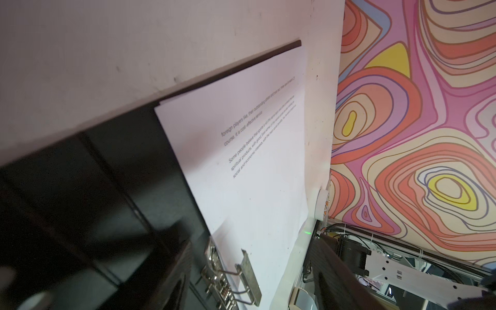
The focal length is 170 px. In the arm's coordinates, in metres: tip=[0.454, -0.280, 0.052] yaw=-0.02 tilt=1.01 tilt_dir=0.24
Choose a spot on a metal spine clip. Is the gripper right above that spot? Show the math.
Metal spine clip: at (214, 273)
Spot straight below the gripper: (202, 229)
Gap right in the picture ≈ 0.008 m
Gap up in the picture ≈ -0.041 m
Picture right, in the arm's axes = (cos(yaw), sin(yaw)) = (cos(-0.02), sin(-0.02)) = (1.000, -0.020)
Picture up, in the arm's axes = (-sin(yaw), cos(yaw)) = (0.020, 1.000)
Move = gap right × picture right + gap up × picture up = 0.008 × (1.000, -0.020) + (-0.041) × (0.020, 1.000) = (0.007, -0.041) m
Goal = tip + move = (0.454, -0.280) + (0.007, -0.041) = (0.461, -0.321) m
Distance to move = √(0.007² + (-0.041)²) = 0.042 m
Lined up (within 0.02 m)? 0.042 ≥ 0.02, so no
